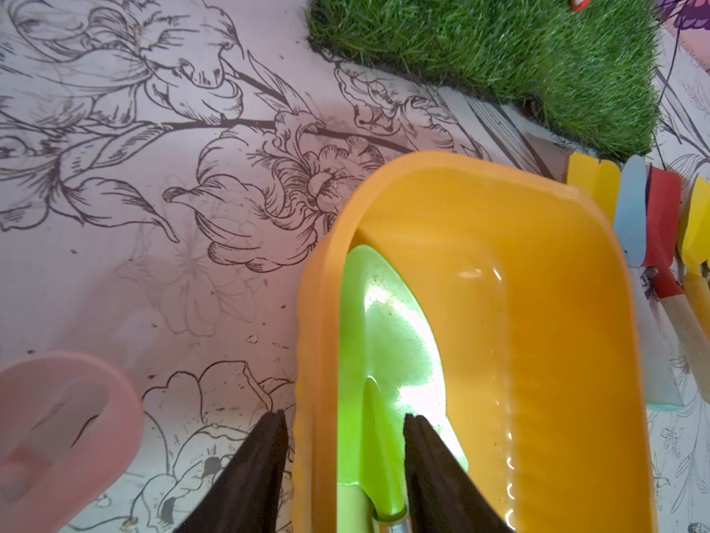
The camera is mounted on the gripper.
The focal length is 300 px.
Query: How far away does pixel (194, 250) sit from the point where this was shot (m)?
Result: 0.123
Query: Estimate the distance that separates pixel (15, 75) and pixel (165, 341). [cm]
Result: 10.3
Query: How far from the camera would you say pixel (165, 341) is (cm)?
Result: 11.6
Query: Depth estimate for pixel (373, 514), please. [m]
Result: 0.134
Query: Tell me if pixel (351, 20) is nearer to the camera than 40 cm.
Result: yes
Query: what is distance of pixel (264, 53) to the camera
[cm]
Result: 14.3
